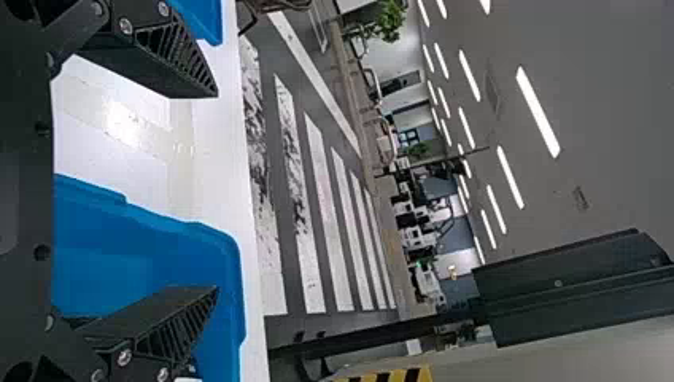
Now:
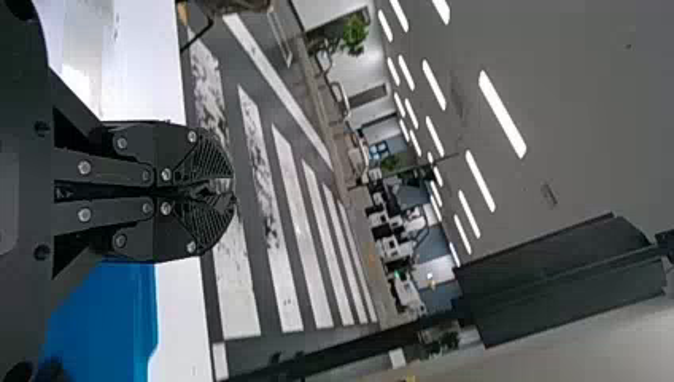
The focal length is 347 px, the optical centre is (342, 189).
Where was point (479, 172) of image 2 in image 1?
[509, 168]
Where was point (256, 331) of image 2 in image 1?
[283, 311]
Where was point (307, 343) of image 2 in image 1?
[328, 324]
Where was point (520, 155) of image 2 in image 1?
[554, 155]
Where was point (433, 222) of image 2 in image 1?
[459, 213]
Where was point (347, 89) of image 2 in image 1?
[380, 76]
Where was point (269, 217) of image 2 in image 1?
[299, 204]
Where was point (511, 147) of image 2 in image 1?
[545, 146]
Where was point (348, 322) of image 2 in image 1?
[368, 307]
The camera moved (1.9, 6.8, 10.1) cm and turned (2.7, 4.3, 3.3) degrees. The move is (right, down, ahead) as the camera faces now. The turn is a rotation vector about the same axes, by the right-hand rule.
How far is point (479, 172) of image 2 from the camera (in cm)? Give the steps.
Same point in image 1: (509, 168)
Lens distortion: small
Without the rotation = (509, 168) rotated by (-2.7, -4.3, -3.3) degrees = (477, 176)
Parallax in y = 176 - 172 = 4 px, too small to triangulate
Depth by eye ≈ 637.1 cm
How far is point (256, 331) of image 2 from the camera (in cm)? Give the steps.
Same point in image 1: (283, 311)
Lens distortion: small
Without the rotation = (283, 311) rotated by (-2.7, -4.3, -3.3) degrees = (262, 336)
Parallax in x = 262 - 256 = 6 px, too small to triangulate
Depth by eye ≈ 205.6 cm
